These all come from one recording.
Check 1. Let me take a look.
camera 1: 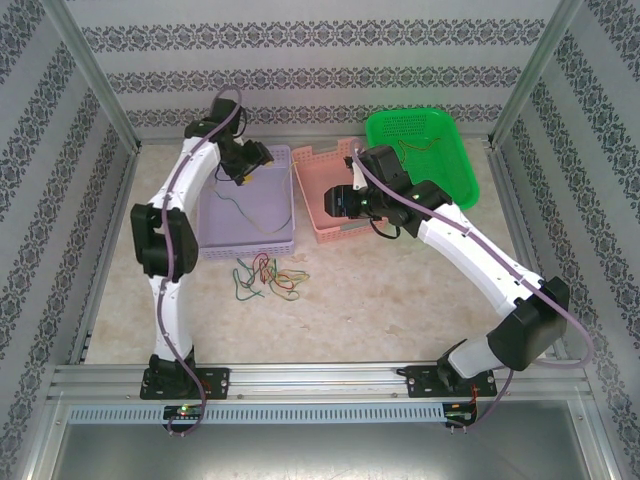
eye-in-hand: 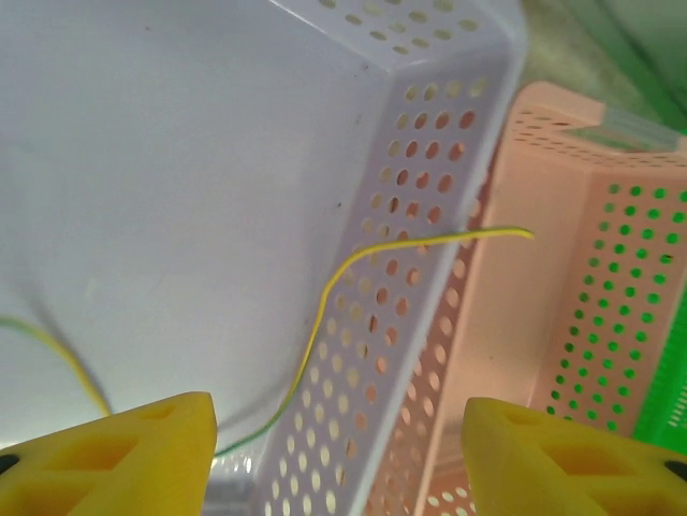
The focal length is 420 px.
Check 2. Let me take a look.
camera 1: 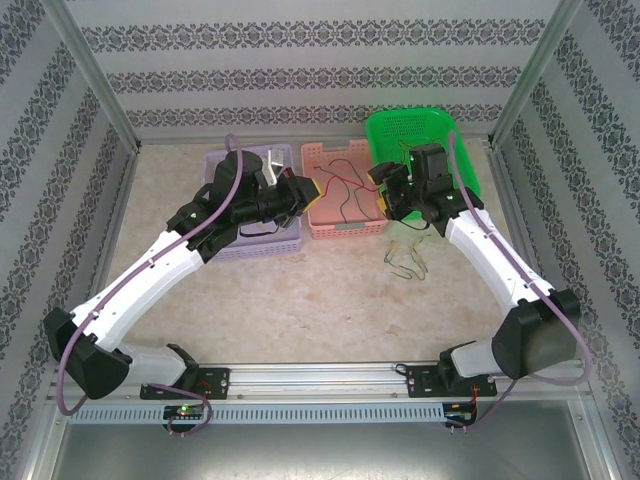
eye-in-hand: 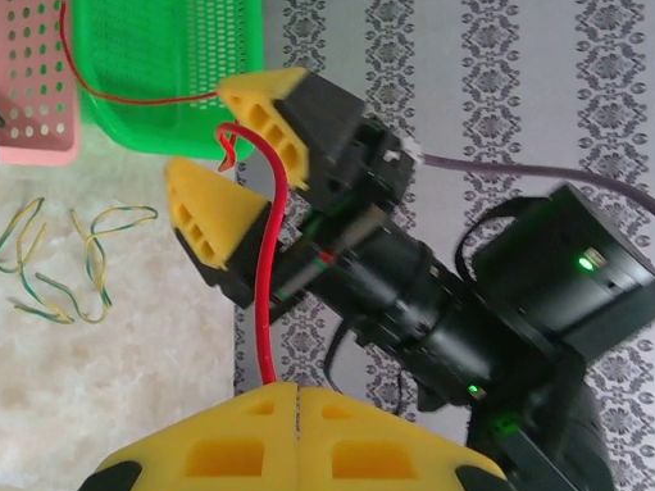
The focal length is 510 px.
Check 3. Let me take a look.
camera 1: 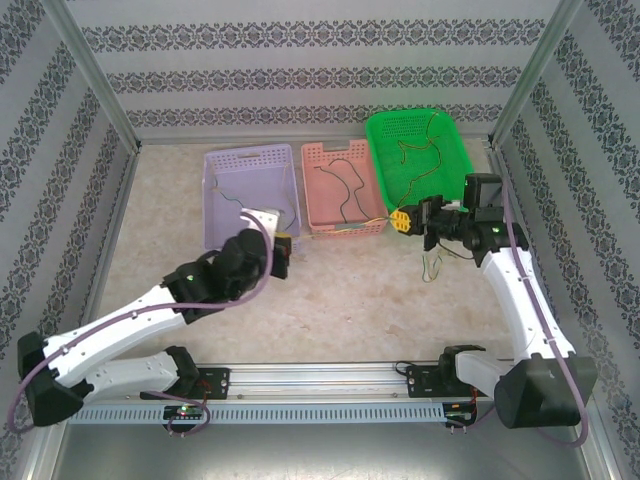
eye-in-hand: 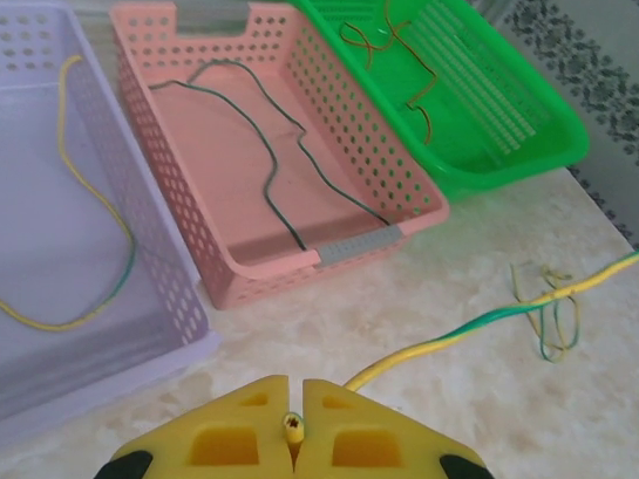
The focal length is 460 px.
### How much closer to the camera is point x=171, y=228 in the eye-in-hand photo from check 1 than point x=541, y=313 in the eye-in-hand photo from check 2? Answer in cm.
3 cm

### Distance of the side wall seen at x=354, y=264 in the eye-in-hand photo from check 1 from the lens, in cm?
24 cm

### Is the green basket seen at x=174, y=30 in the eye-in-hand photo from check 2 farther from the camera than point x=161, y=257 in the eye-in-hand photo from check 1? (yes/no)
yes

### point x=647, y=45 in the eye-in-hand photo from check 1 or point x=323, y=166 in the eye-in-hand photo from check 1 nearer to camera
point x=323, y=166 in the eye-in-hand photo from check 1

